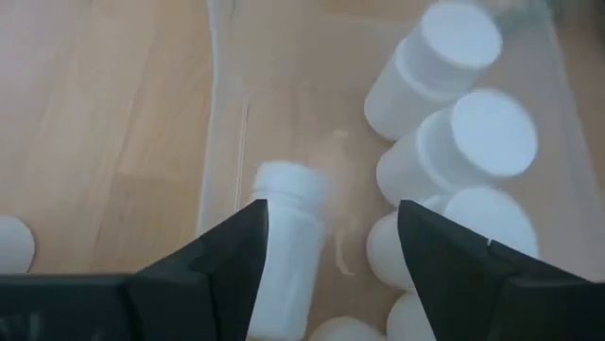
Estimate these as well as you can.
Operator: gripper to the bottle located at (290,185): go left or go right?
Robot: Should be left.
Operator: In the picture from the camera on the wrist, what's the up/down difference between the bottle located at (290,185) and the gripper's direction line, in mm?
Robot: That's 5 millimeters up, gripper frame.
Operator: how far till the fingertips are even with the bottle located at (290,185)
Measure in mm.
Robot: About 22 millimeters along the axis.
